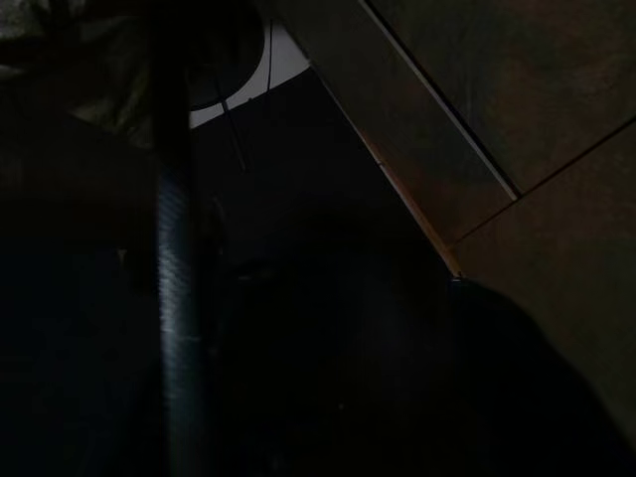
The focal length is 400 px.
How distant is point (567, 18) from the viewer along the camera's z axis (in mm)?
257

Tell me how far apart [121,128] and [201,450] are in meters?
0.733

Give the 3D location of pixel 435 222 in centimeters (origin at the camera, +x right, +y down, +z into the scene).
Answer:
(17.8, -1.6, 59.9)

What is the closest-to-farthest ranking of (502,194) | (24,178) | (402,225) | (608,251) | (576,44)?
(24,178)
(576,44)
(608,251)
(502,194)
(402,225)

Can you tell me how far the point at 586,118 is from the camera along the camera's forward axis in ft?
0.922

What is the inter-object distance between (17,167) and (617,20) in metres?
0.348

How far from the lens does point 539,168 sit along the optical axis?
1.138 ft

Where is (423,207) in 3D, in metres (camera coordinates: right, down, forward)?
(0.165, -0.039, 0.615)

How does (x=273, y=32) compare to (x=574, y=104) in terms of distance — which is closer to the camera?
(x=574, y=104)

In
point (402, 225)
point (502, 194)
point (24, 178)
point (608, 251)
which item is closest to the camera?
point (24, 178)

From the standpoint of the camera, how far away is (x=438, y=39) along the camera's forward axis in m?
0.375

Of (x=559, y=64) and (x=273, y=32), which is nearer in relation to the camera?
(x=559, y=64)

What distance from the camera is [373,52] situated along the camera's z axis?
50.3cm

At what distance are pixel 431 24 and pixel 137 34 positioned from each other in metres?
0.483

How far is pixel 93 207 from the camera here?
0.261 m

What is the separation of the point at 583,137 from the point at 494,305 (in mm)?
273

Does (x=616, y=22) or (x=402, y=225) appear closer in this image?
(x=616, y=22)

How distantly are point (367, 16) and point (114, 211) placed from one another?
14.44 inches

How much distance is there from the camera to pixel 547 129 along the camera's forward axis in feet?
1.043

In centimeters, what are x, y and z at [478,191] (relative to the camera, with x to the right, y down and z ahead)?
(18.1, -4.6, 44.7)

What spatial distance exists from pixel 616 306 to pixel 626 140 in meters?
0.164

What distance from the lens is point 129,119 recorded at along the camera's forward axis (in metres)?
0.693

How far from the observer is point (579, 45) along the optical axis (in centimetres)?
25.9
